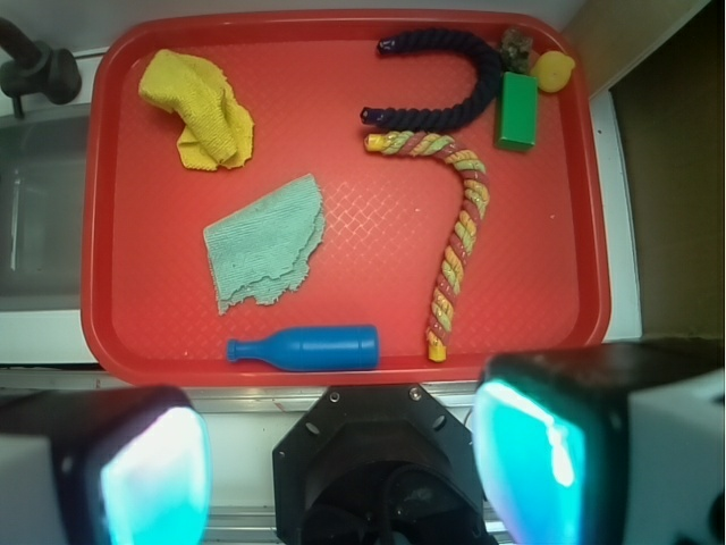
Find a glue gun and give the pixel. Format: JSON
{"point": null}

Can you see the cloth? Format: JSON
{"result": true}

